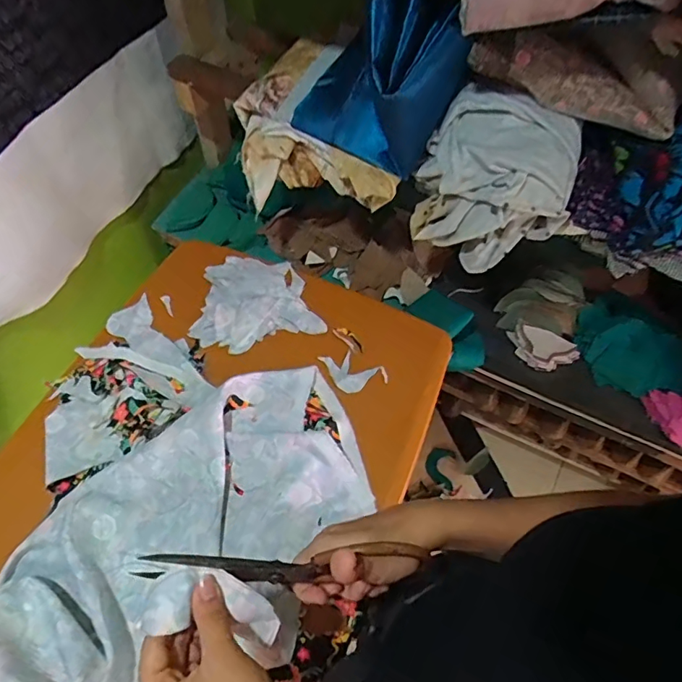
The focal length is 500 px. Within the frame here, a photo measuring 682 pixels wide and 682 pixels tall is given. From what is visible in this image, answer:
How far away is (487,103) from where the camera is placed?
0.64 m

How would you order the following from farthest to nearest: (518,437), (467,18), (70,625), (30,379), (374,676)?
(518,437) → (30,379) → (467,18) → (70,625) → (374,676)

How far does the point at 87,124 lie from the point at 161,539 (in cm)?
71.2

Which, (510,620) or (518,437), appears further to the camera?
(518,437)

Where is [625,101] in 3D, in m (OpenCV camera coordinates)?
(0.335, -0.279, 0.610)

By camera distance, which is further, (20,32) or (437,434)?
(437,434)

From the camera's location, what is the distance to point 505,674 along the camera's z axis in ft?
1.34

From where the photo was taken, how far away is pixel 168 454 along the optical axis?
0.60 metres

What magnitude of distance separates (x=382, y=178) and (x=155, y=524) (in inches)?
20.41

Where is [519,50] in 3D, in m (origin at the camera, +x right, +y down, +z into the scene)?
(0.205, -0.332, 0.601)

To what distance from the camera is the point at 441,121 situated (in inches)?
26.17

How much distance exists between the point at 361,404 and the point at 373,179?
0.32 metres

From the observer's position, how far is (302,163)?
758 mm

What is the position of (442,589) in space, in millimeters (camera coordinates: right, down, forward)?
(91, 223, 434)

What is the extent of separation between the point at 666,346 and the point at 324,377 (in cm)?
59.1

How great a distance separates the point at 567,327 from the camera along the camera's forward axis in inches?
33.56

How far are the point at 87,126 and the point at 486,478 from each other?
120.7cm

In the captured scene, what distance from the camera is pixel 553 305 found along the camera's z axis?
33.59 inches

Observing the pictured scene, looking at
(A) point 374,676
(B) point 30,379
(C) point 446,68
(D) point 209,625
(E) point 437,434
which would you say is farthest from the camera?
(E) point 437,434

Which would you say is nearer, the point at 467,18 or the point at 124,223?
the point at 467,18

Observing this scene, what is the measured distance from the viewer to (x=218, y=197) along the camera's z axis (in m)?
1.05

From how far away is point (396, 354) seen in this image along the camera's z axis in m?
0.75

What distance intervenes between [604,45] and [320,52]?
1.233ft
